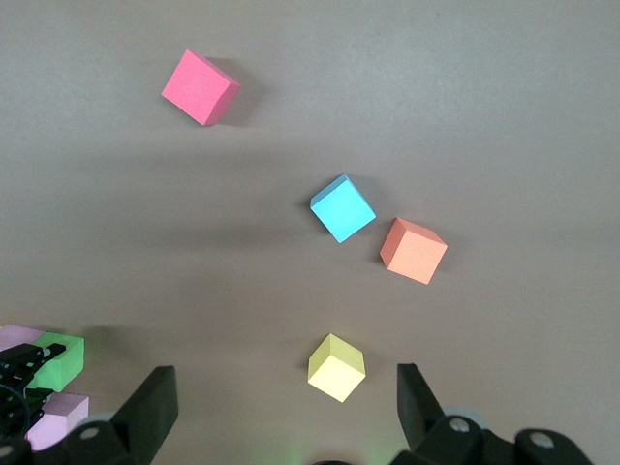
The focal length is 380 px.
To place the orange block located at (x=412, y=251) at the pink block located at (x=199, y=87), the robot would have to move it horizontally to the left in the image.
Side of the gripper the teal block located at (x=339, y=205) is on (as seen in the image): right
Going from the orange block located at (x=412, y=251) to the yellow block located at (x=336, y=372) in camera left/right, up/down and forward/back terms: 0.093 m left, 0.179 m down and 0.063 m forward.
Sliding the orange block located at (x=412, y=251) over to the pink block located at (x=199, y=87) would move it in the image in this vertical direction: up.
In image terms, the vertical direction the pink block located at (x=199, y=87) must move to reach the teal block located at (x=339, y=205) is down.
